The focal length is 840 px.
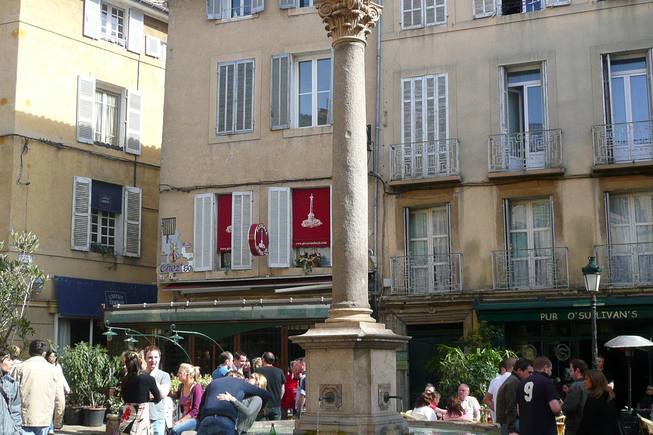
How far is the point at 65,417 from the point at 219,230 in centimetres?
602

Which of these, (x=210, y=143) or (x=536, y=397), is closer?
(x=536, y=397)

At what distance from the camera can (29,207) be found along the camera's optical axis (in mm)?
22231

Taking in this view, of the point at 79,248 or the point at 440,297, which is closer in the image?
the point at 440,297

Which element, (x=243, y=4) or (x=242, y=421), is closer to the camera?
(x=242, y=421)

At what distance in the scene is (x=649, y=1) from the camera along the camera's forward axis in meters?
19.0

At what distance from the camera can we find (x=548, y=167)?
18819mm

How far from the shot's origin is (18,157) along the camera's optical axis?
22.2m

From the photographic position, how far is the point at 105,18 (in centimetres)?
2505

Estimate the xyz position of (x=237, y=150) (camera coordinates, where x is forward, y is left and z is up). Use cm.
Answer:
(2165, 228, 172)

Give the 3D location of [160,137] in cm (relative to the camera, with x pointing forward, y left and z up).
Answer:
(2683, 526, 255)

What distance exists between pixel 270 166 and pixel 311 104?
1913 millimetres

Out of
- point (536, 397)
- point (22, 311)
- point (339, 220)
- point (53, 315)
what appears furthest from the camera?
point (53, 315)

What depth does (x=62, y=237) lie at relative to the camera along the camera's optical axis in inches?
900

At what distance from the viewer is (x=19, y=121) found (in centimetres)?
2240

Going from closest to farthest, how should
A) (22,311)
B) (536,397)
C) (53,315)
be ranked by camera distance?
(22,311) < (536,397) < (53,315)

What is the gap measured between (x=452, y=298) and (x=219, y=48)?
361 inches

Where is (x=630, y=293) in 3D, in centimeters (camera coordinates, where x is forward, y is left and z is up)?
(1786, -649, -164)

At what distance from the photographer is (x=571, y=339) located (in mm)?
18528

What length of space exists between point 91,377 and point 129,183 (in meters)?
8.18

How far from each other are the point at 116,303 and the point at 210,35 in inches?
310

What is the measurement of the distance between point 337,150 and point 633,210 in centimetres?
1092

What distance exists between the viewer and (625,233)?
1857cm
